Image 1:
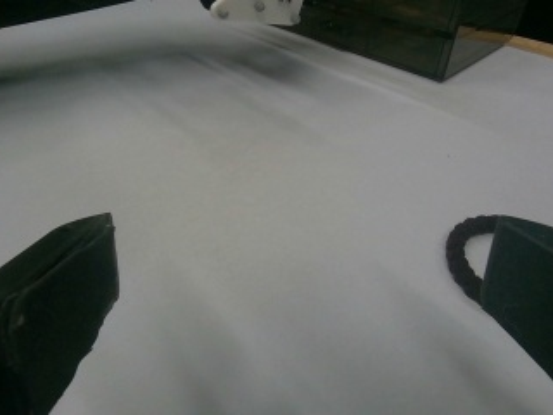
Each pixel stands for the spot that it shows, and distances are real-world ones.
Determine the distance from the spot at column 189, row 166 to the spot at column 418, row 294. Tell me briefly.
It comes to 15.5 cm.
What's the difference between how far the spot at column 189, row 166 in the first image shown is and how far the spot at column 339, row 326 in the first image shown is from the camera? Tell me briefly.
Looks like 8.2 cm.
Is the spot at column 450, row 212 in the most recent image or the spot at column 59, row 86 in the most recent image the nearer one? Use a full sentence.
It looks like the spot at column 450, row 212 in the most recent image is nearer.
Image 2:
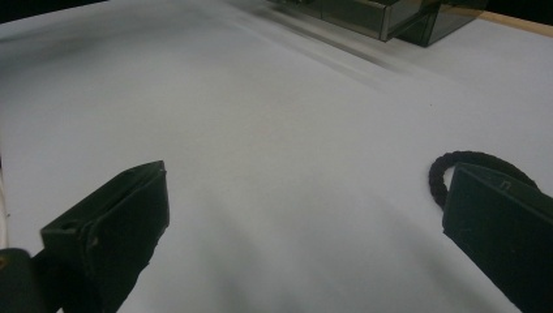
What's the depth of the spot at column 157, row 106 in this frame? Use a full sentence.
The camera is 24.9 cm from the spot at column 157, row 106.
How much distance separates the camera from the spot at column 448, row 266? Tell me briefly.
14.0 cm.
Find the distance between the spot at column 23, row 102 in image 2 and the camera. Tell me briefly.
Estimated at 26.4 cm.
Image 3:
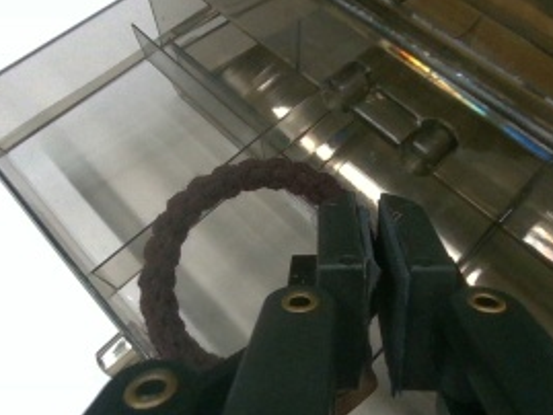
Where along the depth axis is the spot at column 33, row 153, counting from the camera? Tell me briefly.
About 20.9 cm from the camera.
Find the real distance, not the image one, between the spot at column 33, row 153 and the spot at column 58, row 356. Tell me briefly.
They're about 9.4 cm apart.
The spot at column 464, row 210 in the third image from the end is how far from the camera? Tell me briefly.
21.2 cm.
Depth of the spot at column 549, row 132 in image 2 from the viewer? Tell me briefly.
Somewhere near 20.5 cm.
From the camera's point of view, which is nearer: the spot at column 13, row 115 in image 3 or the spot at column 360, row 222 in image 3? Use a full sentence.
It looks like the spot at column 360, row 222 in image 3 is nearer.
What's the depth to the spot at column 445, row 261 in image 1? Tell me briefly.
Roughly 18.6 cm from the viewpoint.
